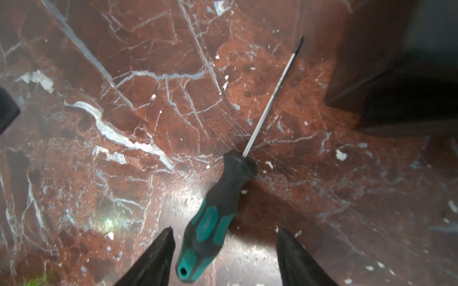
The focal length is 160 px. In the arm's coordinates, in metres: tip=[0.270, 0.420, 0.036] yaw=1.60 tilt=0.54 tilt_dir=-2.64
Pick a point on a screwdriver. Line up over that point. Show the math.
Screwdriver: at (215, 210)
Where the gripper would land: (222, 233)
Error right in the picture ~ -0.004 m
Error up in the picture ~ 0.012 m
Picture right, in the arm's axes = (cos(yaw), sin(yaw)) = (cos(1.60), sin(1.60)) = (-0.029, 1.000)
Picture up, in the arm's axes = (-sin(yaw), cos(yaw)) = (-1.000, -0.029)
Move = error right * picture right + error up * picture up = -0.004 * (-0.029, 1.000) + 0.012 * (-1.000, -0.029) = (-0.012, -0.004) m
Goal = tip + move = (0.270, 0.420) + (-0.012, -0.004) = (0.258, 0.416) m
Distance to move = sqrt((-0.012)**2 + (-0.004)**2) = 0.013 m
Lined up to begin with (within 0.02 m)? 0.013 < 0.02, so yes
